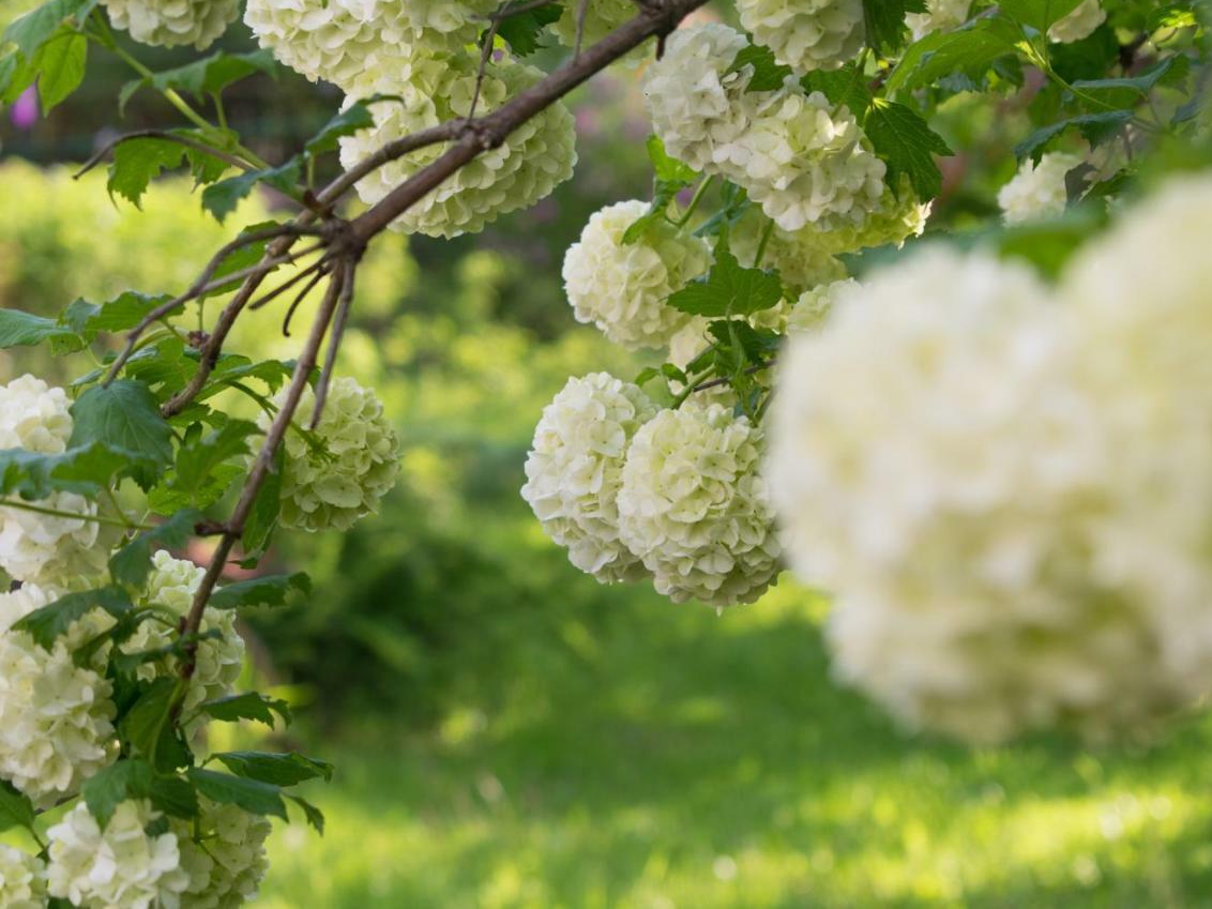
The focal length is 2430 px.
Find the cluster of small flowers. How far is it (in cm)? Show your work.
Pixel: (654, 491)
Edge pixels: (539, 425), (777, 567)
Size in the image = √((777 - 539)² + (567 - 425)²) = 277 px
True size ≈ 10.4 cm
Depth = focal length · true size / size in the image = 2430 · 10.4 / 277 = 91.2 cm
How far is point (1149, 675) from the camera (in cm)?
55.4
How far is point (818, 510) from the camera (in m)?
0.562
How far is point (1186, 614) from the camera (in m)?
0.537
